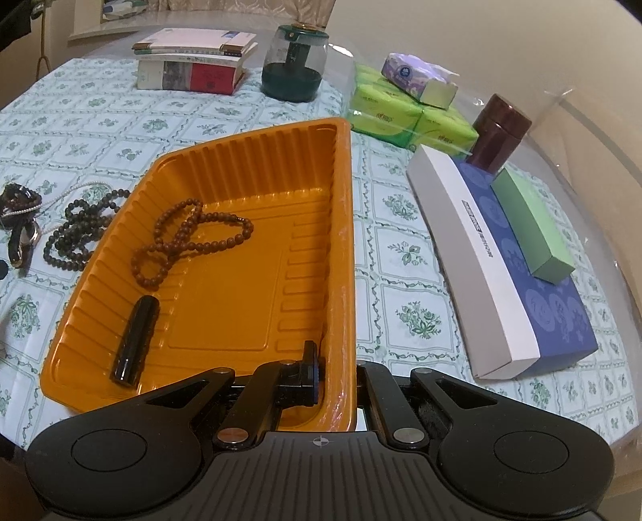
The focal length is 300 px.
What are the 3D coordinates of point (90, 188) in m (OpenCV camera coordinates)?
(-0.281, -0.109, 0.275)

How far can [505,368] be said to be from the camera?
242mm

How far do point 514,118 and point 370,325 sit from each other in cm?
54.1

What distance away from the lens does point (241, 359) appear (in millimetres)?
172

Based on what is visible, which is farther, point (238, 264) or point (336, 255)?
point (238, 264)

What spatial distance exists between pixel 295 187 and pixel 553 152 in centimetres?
148.8

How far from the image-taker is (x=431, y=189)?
383 millimetres

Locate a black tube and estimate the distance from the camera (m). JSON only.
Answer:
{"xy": [135, 341], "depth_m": 0.181}

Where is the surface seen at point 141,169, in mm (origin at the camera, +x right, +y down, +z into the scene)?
(-226, -137, 312)

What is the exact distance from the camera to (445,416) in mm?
61

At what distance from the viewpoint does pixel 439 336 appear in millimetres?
288

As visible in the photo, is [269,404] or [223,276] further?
[223,276]

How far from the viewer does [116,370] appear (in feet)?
0.512

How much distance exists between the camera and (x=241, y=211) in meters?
0.282

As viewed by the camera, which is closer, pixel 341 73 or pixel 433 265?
pixel 433 265

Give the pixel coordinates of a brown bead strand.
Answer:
[185,241]

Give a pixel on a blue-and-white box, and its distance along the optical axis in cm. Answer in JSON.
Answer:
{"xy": [518, 273], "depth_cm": 31.2}

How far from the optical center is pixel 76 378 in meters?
0.132

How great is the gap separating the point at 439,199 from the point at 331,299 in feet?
1.010

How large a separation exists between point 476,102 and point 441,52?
29.2cm

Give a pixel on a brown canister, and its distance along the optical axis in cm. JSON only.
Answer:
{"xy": [500, 128], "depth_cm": 48.4}
